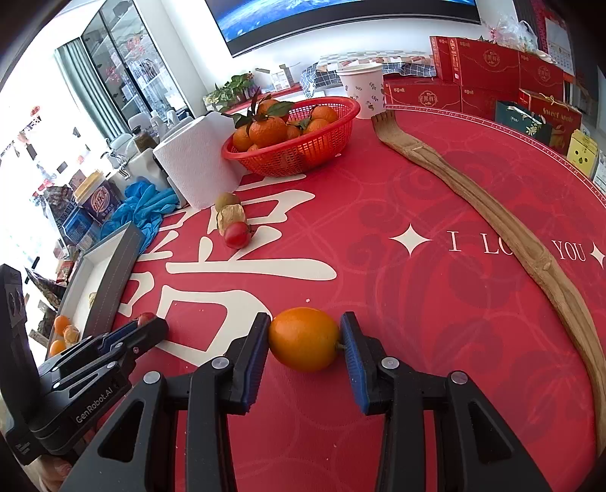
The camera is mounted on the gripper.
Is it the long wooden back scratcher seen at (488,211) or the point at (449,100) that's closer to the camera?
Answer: long wooden back scratcher seen at (488,211)
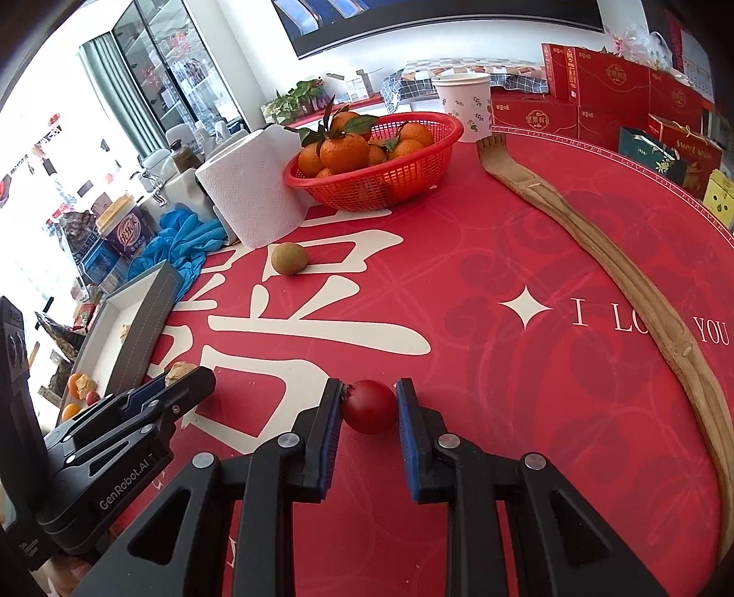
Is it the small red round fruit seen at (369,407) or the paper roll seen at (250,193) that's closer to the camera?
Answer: small red round fruit
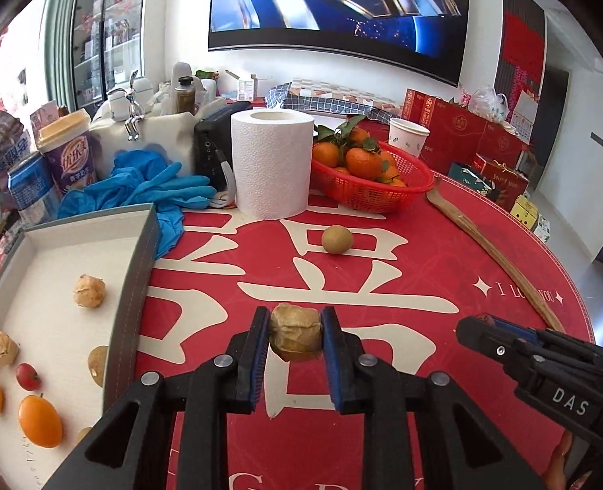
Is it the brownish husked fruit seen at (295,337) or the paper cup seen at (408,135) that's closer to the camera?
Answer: brownish husked fruit
